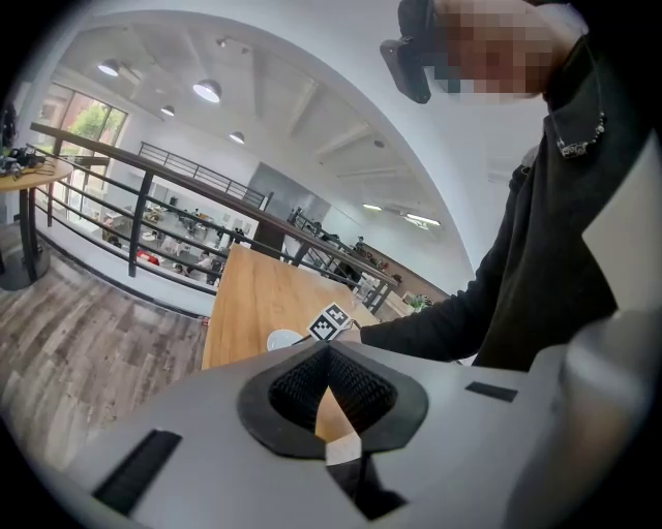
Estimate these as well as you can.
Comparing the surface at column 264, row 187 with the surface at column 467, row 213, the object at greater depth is the surface at column 264, row 187.
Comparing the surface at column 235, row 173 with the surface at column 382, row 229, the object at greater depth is the surface at column 382, row 229.
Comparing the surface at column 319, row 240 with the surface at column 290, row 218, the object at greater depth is the surface at column 290, row 218.
